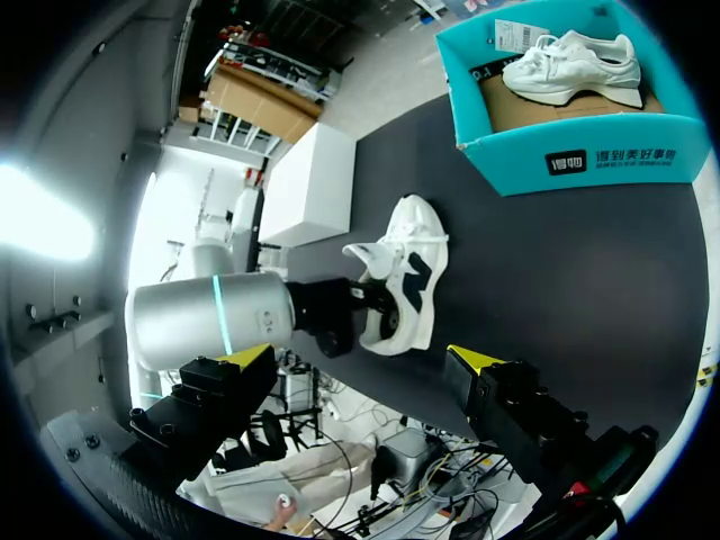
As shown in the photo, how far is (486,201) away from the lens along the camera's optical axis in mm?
350

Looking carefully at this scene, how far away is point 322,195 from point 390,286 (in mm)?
336

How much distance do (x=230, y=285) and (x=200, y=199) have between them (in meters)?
4.81

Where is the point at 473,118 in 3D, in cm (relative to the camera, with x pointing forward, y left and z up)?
(26.6, -16.0, 20.8)

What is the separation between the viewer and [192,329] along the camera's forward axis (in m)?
0.18

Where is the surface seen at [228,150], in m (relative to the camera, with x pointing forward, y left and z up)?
(4.073, 2.793, 2.430)

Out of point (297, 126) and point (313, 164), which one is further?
point (297, 126)

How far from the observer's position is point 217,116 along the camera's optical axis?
3.12 meters

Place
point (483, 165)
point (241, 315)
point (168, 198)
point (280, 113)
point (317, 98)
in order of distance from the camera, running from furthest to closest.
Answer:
1. point (168, 198)
2. point (317, 98)
3. point (280, 113)
4. point (483, 165)
5. point (241, 315)

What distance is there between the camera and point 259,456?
1.58m

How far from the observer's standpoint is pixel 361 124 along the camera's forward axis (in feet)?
6.79

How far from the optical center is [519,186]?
0.28 metres

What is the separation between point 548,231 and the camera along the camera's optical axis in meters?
0.26

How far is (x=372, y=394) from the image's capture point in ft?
1.59

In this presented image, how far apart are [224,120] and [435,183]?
5042 millimetres

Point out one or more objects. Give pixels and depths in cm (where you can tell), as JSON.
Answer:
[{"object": "lid", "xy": [307, 187], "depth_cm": 55.0}, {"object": "shoebox", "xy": [585, 156]}, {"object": "mat", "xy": [518, 281], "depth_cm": 29.6}]

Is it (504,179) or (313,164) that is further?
(313,164)

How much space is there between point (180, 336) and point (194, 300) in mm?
39
